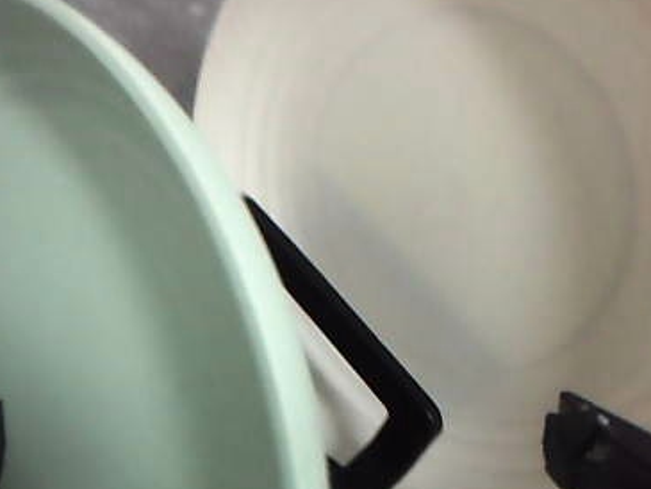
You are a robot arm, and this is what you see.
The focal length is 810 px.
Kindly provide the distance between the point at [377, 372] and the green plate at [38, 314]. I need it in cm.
Estimated: 11.2 cm.
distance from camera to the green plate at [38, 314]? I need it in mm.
Approximately 198 mm.
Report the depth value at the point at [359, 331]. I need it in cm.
26.6 cm, roughly.
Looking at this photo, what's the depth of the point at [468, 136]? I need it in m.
Around 0.260 m.
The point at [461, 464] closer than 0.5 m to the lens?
Yes
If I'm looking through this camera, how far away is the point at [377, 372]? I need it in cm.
26.3 cm.
